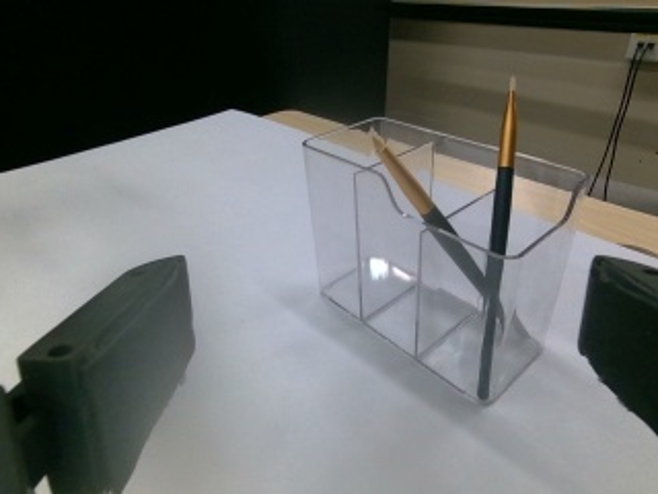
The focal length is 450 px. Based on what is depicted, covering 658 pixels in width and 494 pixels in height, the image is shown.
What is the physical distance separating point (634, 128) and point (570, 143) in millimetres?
177

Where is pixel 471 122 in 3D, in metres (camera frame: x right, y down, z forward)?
(0.512, -0.445, 1.575)

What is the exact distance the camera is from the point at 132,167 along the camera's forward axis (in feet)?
1.624

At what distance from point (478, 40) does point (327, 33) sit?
0.590 m

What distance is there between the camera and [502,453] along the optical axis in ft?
0.632

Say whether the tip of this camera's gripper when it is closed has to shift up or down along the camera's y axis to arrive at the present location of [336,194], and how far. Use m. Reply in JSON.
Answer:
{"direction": "up", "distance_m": 0.036}

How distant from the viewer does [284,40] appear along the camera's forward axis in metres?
1.029

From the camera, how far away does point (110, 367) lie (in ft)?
0.213

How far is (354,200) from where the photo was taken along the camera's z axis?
0.222 m

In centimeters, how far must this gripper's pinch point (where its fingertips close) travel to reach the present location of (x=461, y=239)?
7.7

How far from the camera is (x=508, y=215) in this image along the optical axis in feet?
0.663

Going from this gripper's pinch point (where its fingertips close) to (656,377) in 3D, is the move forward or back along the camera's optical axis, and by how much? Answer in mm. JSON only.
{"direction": "back", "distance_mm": 40}

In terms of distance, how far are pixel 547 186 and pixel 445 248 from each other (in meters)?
0.061

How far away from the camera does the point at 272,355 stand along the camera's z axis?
252 millimetres

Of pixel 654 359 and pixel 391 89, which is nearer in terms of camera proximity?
pixel 654 359

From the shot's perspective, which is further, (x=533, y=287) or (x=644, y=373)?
(x=533, y=287)

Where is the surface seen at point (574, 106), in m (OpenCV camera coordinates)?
(0.731, -0.419, 1.292)

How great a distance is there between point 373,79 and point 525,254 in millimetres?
1280

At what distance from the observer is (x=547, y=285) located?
19.6 centimetres

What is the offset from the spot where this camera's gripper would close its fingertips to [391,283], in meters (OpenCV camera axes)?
(0.019, 0.010, 0.114)

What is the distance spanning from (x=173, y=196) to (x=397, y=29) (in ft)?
4.845

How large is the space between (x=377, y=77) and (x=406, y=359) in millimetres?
1258

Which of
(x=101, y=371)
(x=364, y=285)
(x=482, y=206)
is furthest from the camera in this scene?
(x=364, y=285)

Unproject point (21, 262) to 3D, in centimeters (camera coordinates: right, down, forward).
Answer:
(-23.6, 1.2, 34.9)

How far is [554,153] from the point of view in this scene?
4.588 ft

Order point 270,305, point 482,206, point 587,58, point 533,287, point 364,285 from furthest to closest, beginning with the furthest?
point 587,58, point 270,305, point 364,285, point 482,206, point 533,287

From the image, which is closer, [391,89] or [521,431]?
[521,431]
